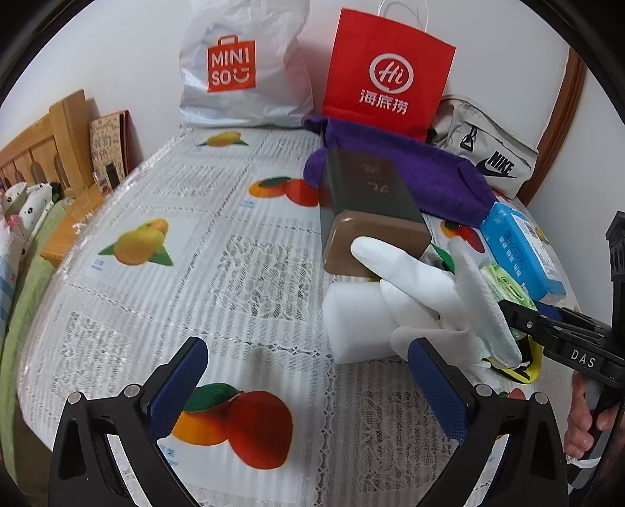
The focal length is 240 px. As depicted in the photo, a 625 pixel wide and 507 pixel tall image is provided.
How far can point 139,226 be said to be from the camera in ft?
0.664

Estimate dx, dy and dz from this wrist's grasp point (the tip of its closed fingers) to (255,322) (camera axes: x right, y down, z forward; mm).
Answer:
(-38, 2, 36)

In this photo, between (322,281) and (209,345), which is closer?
(209,345)

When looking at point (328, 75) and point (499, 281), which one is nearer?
point (499, 281)

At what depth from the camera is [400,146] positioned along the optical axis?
1.307ft

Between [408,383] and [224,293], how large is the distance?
157 mm

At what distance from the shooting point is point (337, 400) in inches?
5.63

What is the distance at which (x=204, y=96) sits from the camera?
304 mm

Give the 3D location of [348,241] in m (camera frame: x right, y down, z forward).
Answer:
(0.030, -0.022, 0.176)

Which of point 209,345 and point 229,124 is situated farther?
point 229,124

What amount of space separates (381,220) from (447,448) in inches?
7.30

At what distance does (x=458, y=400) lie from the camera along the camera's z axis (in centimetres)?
6.1

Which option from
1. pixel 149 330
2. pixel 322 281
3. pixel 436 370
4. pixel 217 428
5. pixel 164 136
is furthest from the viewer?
pixel 164 136

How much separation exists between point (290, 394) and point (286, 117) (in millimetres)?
417

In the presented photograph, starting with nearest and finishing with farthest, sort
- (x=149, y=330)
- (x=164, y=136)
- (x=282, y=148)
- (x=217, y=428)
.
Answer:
(x=217, y=428)
(x=149, y=330)
(x=282, y=148)
(x=164, y=136)

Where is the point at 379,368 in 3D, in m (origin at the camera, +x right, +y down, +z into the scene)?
(0.051, 0.071, 0.160)

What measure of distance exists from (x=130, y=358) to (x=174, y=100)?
0.632 m

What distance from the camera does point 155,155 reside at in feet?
0.964

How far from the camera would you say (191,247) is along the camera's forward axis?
198mm

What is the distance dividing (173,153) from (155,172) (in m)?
0.060

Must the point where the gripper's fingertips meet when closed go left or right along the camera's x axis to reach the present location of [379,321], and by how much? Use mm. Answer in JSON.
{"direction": "right", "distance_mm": 45}

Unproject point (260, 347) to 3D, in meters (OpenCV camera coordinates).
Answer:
(-0.033, 0.052, 0.157)

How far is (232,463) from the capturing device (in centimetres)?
10.6

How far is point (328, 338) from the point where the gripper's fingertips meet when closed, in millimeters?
38

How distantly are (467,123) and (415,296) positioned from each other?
0.499 metres

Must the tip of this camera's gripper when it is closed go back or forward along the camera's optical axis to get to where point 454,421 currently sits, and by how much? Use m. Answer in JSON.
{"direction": "back", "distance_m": 0.071}

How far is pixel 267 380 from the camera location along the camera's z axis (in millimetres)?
144
